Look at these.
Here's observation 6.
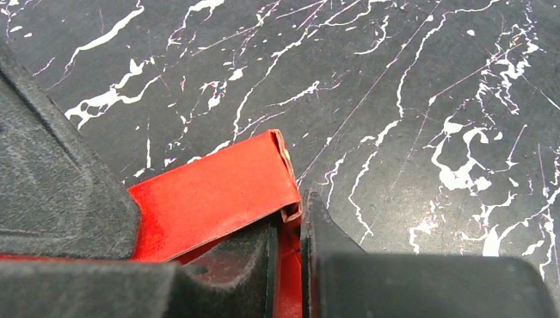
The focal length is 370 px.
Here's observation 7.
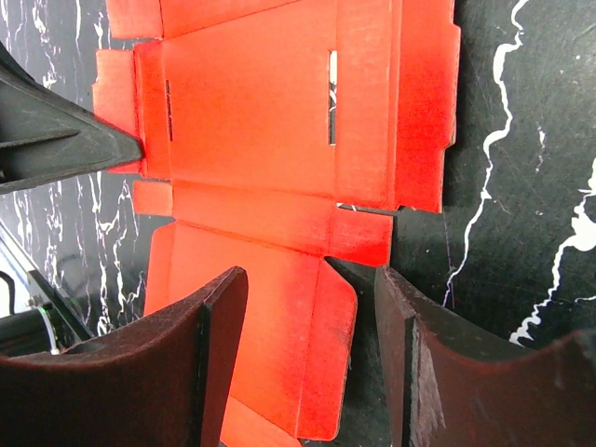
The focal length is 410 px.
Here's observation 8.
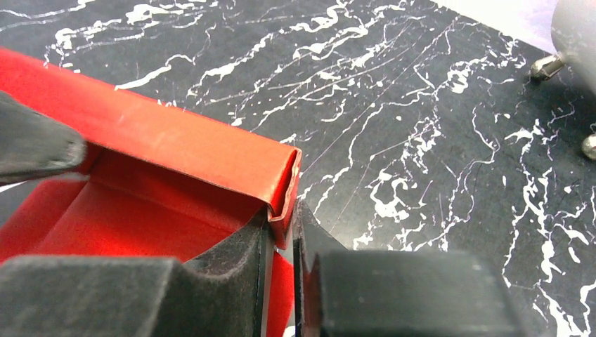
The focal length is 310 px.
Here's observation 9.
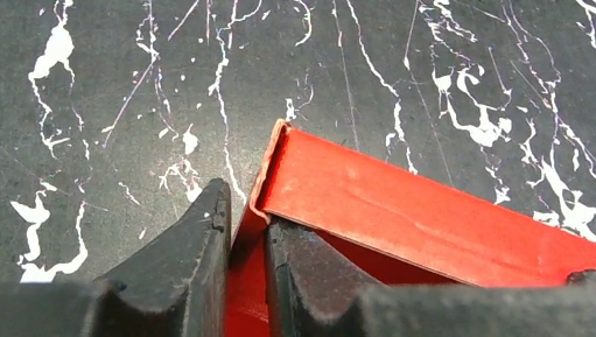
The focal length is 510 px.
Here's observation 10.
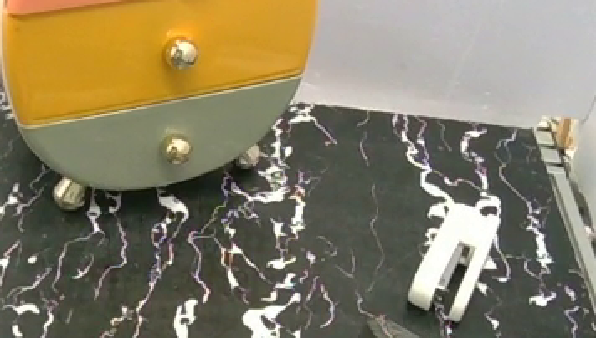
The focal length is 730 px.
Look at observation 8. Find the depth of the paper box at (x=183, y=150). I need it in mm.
103 mm
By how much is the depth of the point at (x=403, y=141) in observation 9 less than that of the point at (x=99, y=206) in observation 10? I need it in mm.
338 mm
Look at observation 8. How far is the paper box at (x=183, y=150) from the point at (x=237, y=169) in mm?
20 mm
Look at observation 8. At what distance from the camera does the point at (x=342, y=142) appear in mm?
251 mm
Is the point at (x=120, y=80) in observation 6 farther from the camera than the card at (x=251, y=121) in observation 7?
yes
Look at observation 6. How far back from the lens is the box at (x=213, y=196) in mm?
97 mm
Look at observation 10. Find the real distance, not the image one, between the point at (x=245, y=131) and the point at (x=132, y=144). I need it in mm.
92 mm
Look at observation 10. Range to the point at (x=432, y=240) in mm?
584 mm
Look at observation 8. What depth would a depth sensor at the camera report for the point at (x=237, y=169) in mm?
100 mm
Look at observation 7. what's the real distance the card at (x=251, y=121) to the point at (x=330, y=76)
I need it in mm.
51 mm
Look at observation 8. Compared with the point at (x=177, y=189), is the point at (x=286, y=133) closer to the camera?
no
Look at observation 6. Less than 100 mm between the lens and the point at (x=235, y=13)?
no
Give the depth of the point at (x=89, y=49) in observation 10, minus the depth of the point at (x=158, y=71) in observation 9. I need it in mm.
256 mm
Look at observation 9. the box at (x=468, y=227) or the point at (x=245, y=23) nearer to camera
the box at (x=468, y=227)
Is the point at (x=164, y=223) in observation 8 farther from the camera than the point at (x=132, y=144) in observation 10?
no
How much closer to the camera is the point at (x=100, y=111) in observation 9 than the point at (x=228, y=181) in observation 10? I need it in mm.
418 mm
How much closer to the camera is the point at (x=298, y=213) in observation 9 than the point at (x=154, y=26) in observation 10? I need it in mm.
372 mm
